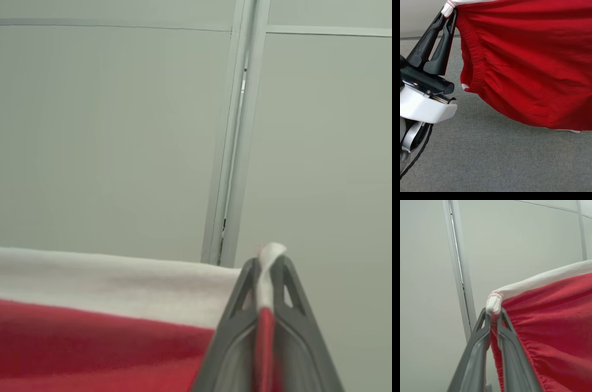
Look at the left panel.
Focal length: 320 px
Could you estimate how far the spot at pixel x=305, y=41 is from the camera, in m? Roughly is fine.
The depth is 0.68 meters.
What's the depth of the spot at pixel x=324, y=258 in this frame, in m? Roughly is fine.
The camera is 0.59 meters from the spot at pixel x=324, y=258.
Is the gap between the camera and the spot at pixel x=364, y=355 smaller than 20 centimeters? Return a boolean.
False
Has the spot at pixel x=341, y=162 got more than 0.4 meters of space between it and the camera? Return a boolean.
True
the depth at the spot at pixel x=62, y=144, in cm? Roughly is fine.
Close to 82 centimeters.
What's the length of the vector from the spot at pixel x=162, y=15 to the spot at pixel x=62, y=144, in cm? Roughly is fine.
Around 36 centimeters, point to point.
